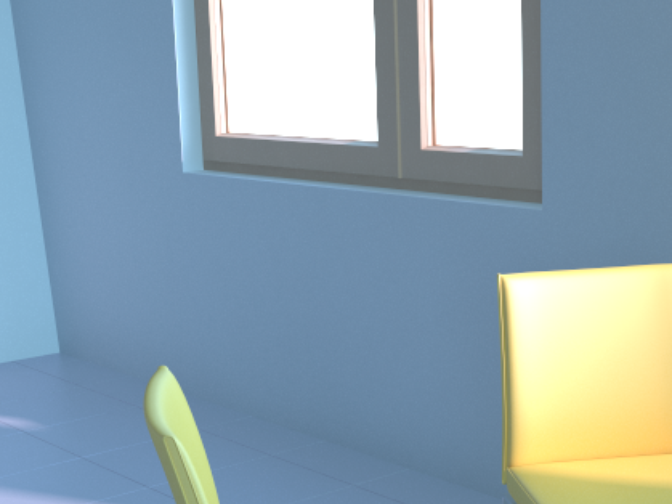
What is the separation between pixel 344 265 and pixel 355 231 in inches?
4.3

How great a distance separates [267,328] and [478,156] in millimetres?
979

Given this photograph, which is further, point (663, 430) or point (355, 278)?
point (355, 278)

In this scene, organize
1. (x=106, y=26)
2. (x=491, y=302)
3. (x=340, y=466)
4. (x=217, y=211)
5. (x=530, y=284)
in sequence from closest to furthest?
1. (x=530, y=284)
2. (x=491, y=302)
3. (x=340, y=466)
4. (x=217, y=211)
5. (x=106, y=26)

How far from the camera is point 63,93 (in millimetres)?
4873

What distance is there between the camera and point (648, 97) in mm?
2938

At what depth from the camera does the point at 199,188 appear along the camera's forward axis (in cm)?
429

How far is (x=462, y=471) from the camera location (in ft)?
11.6

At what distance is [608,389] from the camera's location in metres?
2.53

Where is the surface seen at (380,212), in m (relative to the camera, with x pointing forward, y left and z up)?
(3.64, -0.11, 0.10)

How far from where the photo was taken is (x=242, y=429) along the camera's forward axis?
4096 millimetres

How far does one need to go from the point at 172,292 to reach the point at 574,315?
2.18m

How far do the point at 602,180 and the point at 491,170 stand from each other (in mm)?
386

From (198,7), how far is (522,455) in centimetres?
219

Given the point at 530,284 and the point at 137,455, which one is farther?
the point at 137,455

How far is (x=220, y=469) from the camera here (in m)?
3.73

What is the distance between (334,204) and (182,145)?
2.45 feet

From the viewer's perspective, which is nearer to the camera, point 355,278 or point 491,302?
point 491,302

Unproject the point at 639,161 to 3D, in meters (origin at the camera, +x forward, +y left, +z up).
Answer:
(2.98, -0.62, 0.19)

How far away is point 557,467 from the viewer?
8.12 ft

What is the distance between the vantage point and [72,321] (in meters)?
5.05

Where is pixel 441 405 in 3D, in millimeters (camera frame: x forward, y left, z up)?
(3554, -264, -383)

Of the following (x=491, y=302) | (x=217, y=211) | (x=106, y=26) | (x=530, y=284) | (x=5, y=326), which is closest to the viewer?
(x=530, y=284)
